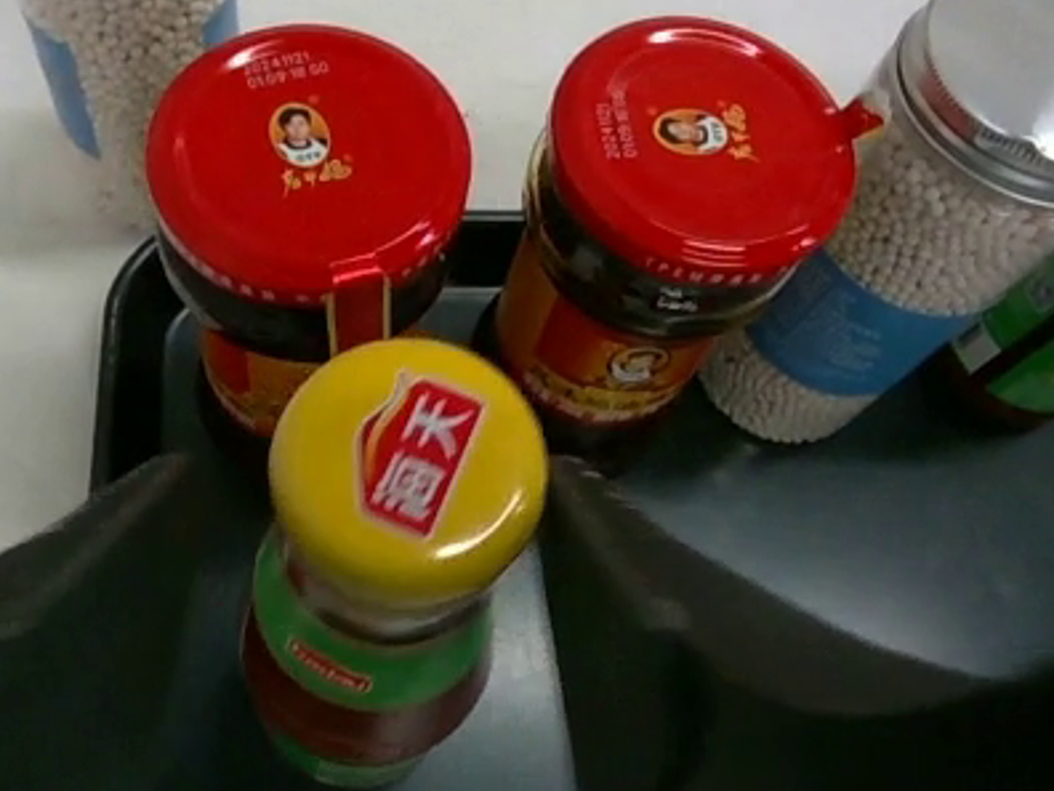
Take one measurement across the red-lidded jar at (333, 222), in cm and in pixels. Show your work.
Real size ≈ 6.2 cm
Opposite edges: (168, 268), (466, 187)
Size in the image = √((466 - 168)² + (268 - 187)²) = 309 px
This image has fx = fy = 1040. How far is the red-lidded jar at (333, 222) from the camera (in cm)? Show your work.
Distance = focal length · real size / size in the image = 1040 · 6.2 / 309 = 20.9 cm
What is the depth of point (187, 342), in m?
0.34
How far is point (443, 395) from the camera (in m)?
0.13
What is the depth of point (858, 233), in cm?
24.9
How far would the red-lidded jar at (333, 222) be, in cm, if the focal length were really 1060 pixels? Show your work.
Distance = focal length · real size / size in the image = 1060 · 6.2 / 309 = 21.3 cm
